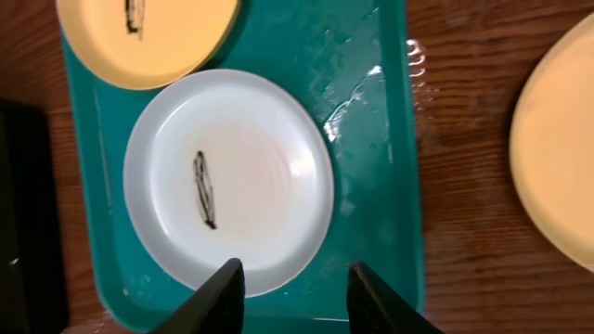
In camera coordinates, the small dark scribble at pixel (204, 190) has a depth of two hundred sixty-eight millimetres.
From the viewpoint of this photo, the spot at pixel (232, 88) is two hundred forty-five millimetres away.
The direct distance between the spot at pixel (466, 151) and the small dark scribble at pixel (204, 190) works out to two hundred twelve millimetres.
